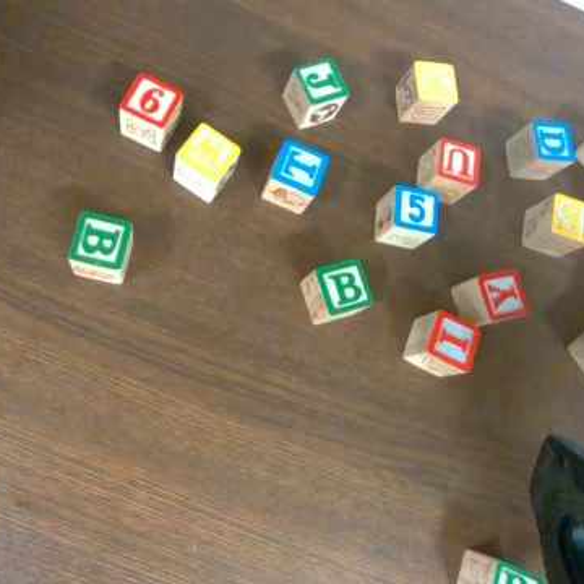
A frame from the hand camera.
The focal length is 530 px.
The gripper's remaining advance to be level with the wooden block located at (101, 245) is 20.8 cm.
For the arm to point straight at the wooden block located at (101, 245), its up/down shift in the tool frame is 3.4 cm down.
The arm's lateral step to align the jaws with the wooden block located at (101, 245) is 7.8 cm to the left.
